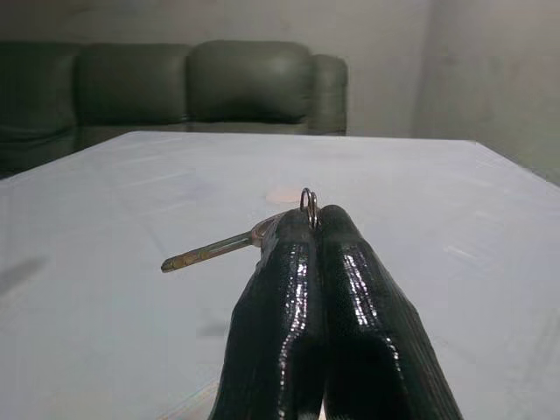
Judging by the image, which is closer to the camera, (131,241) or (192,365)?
(192,365)

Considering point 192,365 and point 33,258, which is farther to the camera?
point 33,258

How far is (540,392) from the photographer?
0.188 meters

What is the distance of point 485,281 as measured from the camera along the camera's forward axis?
11.07 inches

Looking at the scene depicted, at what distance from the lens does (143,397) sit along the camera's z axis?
0.178m

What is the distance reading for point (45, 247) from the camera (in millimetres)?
317

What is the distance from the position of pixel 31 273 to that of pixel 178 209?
155mm

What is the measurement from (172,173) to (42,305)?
30.8 centimetres

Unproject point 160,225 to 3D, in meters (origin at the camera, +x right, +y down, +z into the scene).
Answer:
(-0.122, 0.019, 0.362)

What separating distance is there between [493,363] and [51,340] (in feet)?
0.854

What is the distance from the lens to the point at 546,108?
82.3 centimetres

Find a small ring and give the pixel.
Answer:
(304, 199)

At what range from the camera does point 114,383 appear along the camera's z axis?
0.608ft

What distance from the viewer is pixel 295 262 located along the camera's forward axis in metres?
0.067

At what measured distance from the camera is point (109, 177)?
502 mm

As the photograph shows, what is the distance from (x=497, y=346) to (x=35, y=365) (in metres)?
0.269

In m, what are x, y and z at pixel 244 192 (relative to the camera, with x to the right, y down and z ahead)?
(-0.045, -0.019, 0.454)

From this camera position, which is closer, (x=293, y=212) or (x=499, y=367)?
(x=293, y=212)
